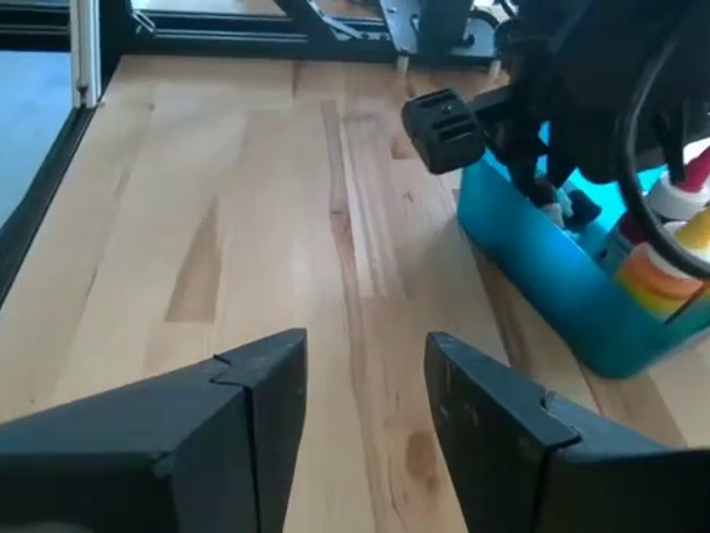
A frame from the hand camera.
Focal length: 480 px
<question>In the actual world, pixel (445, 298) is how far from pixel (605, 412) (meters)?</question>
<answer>0.114 meters.</answer>
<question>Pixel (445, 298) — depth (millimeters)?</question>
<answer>331 millimeters.</answer>
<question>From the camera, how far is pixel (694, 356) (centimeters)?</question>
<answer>32.1 centimeters.</answer>
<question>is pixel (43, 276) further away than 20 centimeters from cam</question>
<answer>Yes.</answer>
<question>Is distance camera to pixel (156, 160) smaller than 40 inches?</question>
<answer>Yes.</answer>
